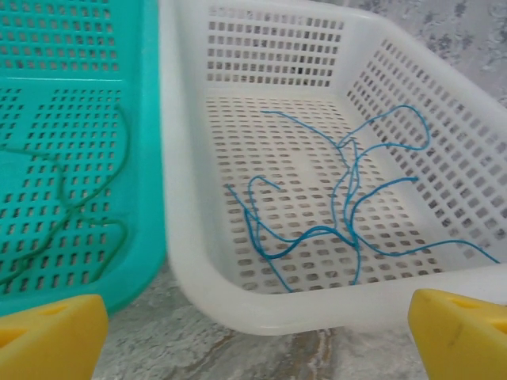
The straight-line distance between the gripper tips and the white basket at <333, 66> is 37.6 centimetres.
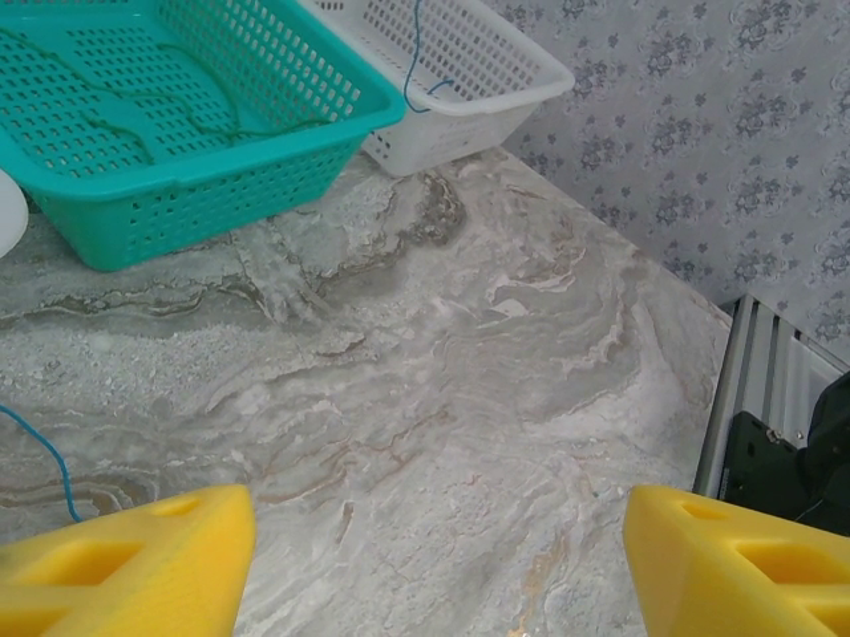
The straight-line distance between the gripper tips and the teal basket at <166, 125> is 44.8 centimetres.
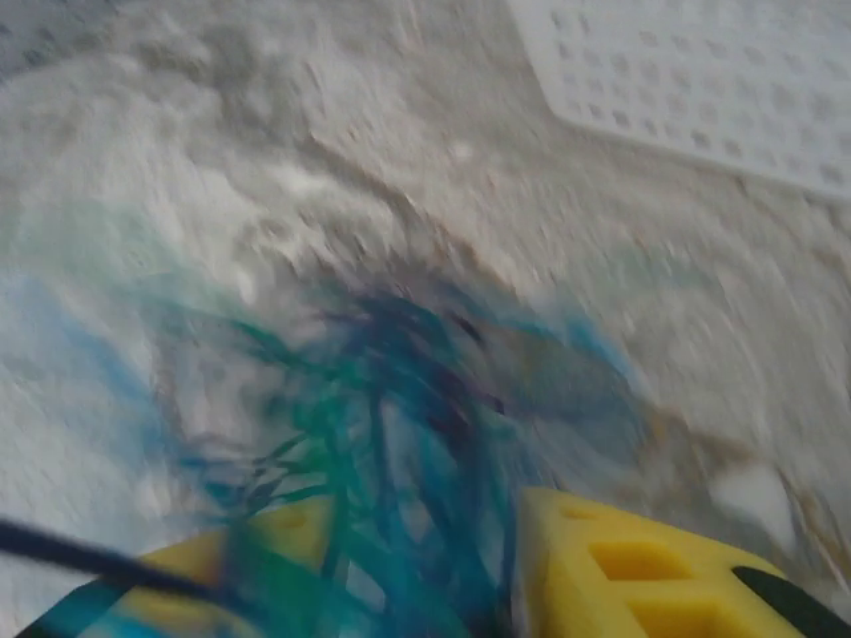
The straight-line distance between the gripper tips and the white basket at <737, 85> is 15.6 centimetres.
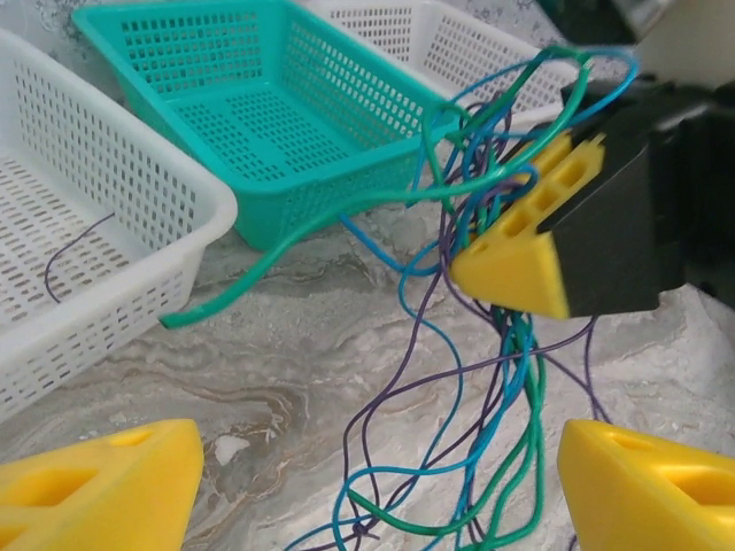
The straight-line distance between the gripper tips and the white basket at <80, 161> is 41.1 centimetres.
